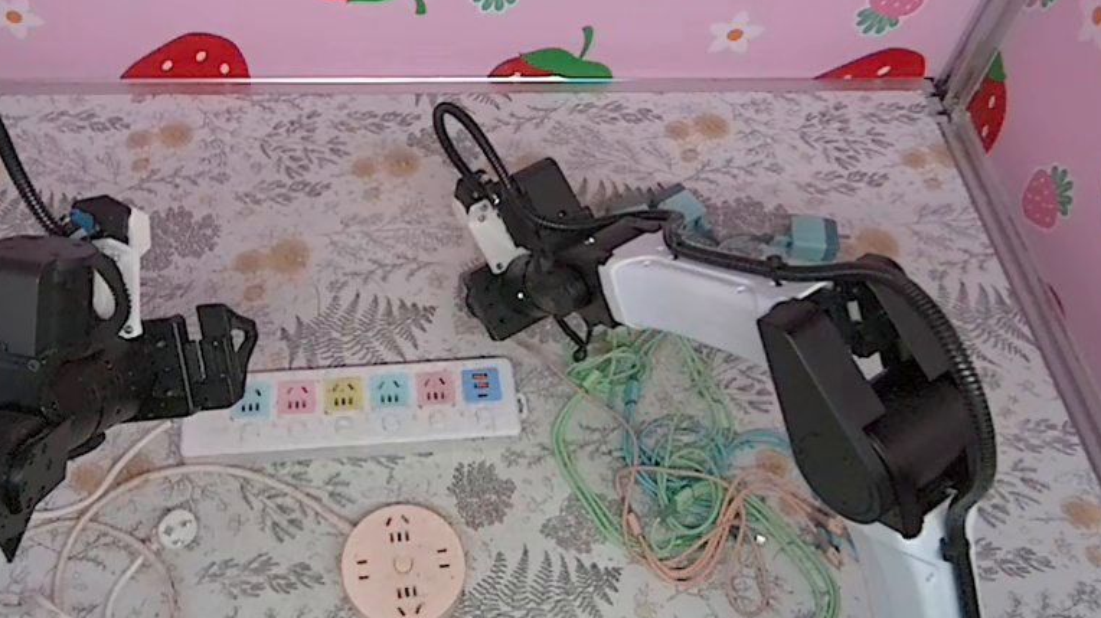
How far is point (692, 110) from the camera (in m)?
1.23
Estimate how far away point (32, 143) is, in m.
1.20
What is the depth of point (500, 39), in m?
1.22
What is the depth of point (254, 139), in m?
1.20
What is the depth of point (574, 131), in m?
1.20
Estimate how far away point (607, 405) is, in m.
0.98
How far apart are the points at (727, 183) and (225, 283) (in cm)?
55.2
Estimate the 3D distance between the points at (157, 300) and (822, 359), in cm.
67.9
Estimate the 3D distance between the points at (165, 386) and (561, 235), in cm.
33.7
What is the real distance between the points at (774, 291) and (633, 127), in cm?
60.2
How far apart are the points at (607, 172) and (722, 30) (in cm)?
22.9
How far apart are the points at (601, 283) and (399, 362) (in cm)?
30.2
